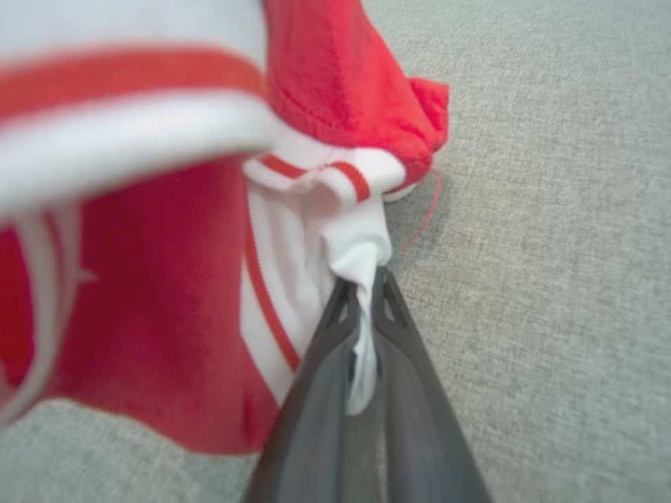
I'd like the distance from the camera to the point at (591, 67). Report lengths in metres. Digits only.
0.141

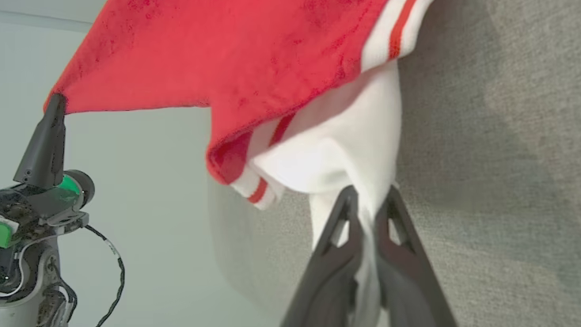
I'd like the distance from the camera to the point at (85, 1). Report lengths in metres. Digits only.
1.045

